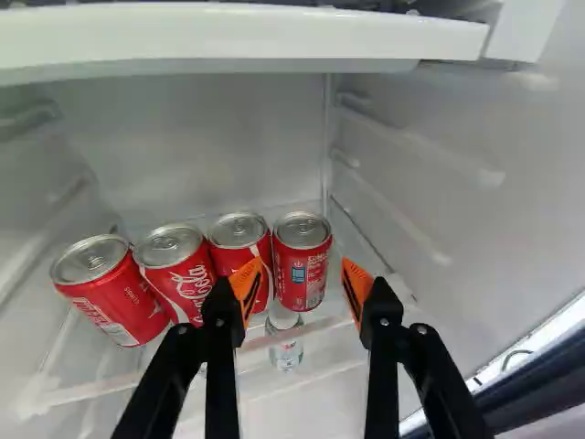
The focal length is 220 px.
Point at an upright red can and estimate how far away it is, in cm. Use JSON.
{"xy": [303, 262], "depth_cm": 19.3}
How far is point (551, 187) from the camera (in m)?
0.13
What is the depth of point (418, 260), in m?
0.25
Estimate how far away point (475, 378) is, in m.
0.21
